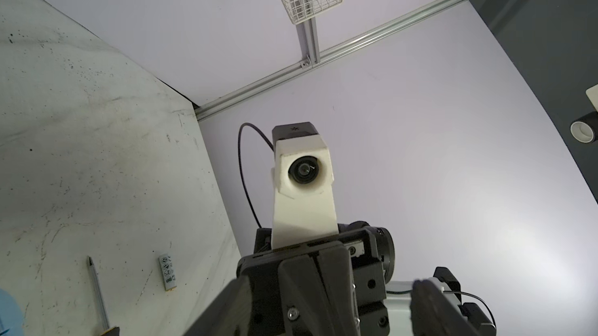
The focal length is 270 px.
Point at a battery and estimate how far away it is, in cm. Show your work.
Position in the image: (168, 273)
Endpoints: (163, 254), (171, 289)
Span in pixels = sqrt((171 - 163)^2 + (289 - 254)^2) = 36 px
True span: about 4.9 cm
Distance from the camera = focal length * true span / span in pixels = 270 * 4.9 / 36 = 36.8 cm
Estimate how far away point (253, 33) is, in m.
0.647
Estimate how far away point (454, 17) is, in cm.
88.3
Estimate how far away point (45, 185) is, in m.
0.285
